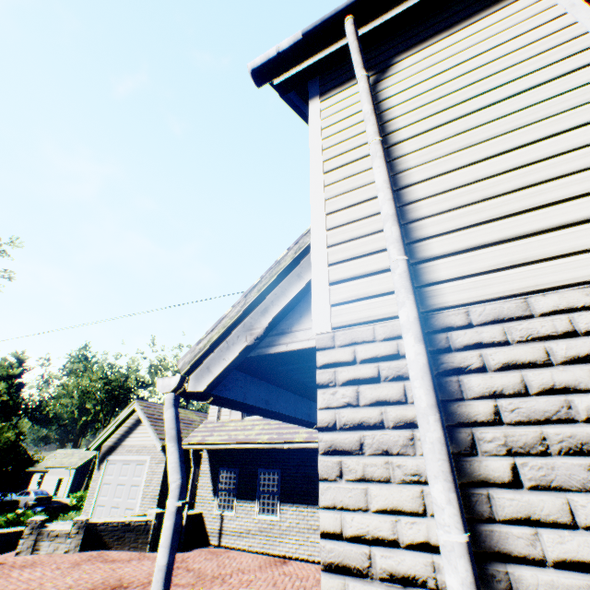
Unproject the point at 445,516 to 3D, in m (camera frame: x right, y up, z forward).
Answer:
(0.59, -0.87, 1.15)

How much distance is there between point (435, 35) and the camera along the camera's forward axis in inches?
111

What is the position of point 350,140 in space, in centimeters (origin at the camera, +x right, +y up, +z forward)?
(51, 141, 269)

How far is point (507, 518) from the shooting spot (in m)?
1.16

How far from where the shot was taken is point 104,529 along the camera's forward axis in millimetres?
9836

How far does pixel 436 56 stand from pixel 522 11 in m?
0.66

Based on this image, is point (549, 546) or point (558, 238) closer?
point (549, 546)

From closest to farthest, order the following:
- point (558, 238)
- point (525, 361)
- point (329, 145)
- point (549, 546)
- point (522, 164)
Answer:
point (549, 546), point (525, 361), point (558, 238), point (522, 164), point (329, 145)

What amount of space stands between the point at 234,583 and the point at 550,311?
10.2 m

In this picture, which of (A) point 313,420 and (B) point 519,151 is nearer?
(B) point 519,151

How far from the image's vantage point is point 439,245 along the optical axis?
1.82m

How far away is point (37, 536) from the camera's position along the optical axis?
30.8ft

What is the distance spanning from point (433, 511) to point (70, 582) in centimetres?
1022

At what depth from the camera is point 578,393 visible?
1.23 m

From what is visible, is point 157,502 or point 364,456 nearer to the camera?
point 364,456

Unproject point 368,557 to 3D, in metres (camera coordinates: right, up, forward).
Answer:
(0.32, -1.16, 1.31)

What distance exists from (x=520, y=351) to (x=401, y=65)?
287 centimetres

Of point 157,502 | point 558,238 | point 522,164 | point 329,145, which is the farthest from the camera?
point 157,502

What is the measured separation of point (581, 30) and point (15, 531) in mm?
21249

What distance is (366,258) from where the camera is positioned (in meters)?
2.03

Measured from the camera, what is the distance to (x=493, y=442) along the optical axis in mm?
1287

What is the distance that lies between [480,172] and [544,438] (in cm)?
156

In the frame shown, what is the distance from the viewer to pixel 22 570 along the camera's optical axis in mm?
7812
